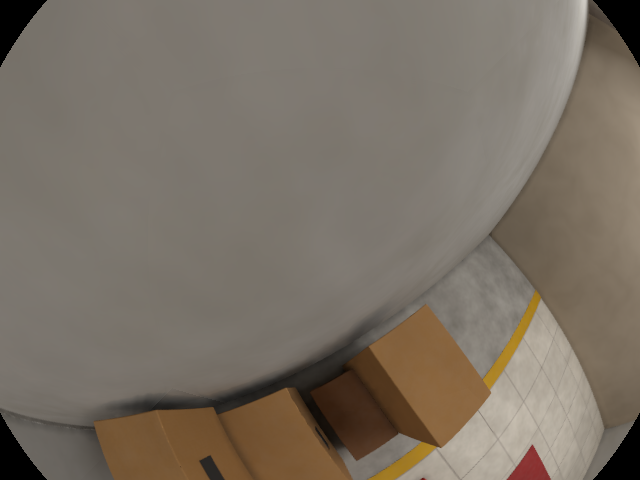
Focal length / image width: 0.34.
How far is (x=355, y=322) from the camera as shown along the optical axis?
29.67 inches

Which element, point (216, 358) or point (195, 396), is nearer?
point (216, 358)

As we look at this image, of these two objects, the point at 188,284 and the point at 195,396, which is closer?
the point at 188,284

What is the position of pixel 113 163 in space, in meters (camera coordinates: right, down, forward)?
(-0.109, -0.040, 0.074)

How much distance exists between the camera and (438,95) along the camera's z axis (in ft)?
0.512

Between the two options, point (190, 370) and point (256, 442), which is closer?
point (190, 370)

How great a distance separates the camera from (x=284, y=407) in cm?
64.4

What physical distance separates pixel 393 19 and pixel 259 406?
0.988 metres

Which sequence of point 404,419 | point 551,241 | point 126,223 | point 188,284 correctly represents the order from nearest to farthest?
point 126,223, point 188,284, point 404,419, point 551,241

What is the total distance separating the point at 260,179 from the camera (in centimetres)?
13.9

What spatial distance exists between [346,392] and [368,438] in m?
0.280

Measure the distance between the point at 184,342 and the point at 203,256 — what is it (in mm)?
179

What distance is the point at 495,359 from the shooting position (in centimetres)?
116.0

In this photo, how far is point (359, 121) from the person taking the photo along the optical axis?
0.143m

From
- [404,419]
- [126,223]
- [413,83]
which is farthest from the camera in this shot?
[404,419]

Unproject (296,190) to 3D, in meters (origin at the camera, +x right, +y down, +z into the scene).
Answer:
(-0.018, -0.038, 0.164)

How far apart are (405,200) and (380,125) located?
0.137 m

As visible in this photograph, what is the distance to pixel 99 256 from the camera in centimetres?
9.8

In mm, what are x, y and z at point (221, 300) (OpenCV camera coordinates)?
(-107, 66, 216)

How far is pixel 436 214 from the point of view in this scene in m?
0.381

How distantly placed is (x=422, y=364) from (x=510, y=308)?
5.373ft

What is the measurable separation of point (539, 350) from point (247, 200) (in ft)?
8.456

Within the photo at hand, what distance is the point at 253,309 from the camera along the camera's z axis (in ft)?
0.882
